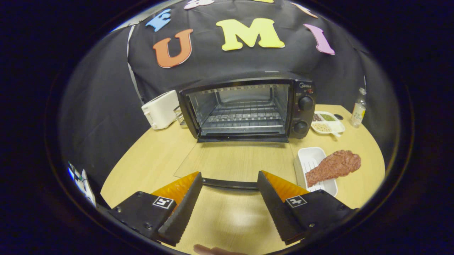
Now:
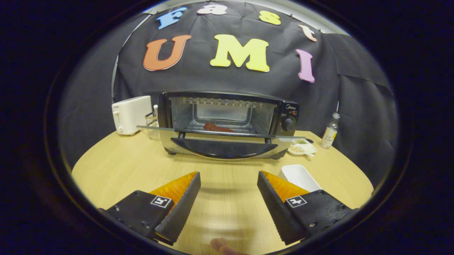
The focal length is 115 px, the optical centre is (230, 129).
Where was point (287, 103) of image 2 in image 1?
[301, 81]
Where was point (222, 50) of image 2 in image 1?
[230, 35]
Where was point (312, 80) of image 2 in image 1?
[332, 52]
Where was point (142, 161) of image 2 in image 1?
[175, 150]
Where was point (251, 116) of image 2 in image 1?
[273, 94]
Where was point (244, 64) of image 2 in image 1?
[257, 43]
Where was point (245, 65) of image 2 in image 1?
[258, 44]
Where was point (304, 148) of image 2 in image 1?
[332, 126]
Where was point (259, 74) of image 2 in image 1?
[275, 51]
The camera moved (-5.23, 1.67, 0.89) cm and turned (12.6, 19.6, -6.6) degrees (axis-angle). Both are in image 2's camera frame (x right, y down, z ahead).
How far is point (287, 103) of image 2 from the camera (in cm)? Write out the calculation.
In image 1: (301, 81)
Lens distortion: too large to triangulate
Estimated depth ≈ 24.0 cm
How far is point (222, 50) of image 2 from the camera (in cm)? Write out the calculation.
In image 1: (230, 35)
Lens distortion: too large to triangulate
Estimated depth ≈ 51.0 cm
